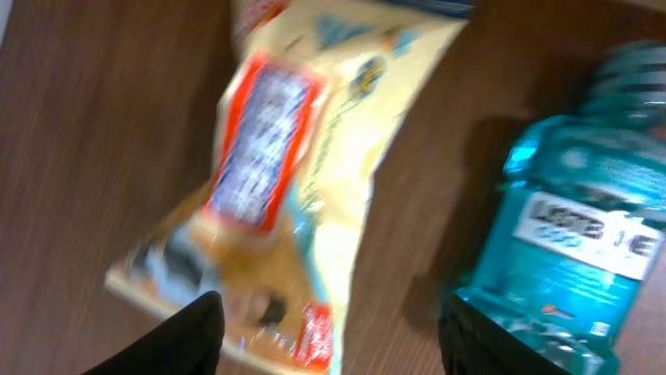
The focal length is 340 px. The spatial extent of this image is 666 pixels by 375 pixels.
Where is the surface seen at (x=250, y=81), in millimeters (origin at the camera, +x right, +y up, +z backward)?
(-39, 50, -163)

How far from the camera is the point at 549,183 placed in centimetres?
15.9

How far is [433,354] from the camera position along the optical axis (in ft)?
0.67

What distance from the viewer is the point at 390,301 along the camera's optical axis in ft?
0.69

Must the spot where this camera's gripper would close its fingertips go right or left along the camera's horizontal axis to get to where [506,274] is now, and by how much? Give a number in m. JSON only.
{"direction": "right", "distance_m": 0.088}

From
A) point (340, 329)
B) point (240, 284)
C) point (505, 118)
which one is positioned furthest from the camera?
point (505, 118)

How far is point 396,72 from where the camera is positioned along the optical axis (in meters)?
0.18

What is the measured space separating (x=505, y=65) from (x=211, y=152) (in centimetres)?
19.3

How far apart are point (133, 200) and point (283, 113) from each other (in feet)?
0.50

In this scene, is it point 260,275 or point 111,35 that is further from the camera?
point 111,35

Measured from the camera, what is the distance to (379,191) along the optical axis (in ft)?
0.69

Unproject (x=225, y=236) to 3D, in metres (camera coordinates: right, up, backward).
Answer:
(-0.047, -0.023, -0.152)

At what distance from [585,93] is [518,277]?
0.10 metres

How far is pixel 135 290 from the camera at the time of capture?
17.2 centimetres

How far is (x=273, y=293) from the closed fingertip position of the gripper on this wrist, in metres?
0.07

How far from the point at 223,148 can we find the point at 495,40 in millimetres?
165

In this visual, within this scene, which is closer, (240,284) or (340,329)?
(240,284)

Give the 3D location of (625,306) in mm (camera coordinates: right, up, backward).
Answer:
(138, -56, -156)

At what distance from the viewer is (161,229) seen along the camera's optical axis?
162 millimetres

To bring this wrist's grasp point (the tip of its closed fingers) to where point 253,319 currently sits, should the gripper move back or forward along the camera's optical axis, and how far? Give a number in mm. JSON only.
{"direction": "forward", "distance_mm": 59}

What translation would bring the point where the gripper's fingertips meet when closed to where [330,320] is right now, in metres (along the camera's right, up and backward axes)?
(0.000, -0.030, -0.068)

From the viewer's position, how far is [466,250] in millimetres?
200

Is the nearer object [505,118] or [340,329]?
[340,329]

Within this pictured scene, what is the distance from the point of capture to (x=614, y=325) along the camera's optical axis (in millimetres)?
157

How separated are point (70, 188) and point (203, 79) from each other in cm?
13.7

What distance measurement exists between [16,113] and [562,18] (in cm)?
39.0

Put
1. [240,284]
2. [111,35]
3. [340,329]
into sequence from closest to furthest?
[240,284] → [340,329] → [111,35]
